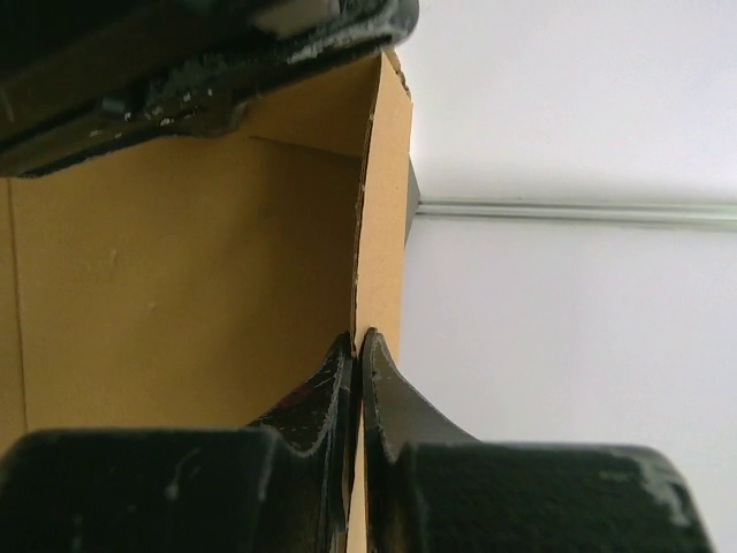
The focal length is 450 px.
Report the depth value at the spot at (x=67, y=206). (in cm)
It's 20.3 cm away.

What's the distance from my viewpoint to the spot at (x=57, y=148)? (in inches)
It's roughly 3.8 in from the lens.

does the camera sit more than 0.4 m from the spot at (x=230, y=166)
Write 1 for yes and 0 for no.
0

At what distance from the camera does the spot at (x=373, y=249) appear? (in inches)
That's 5.6 in.

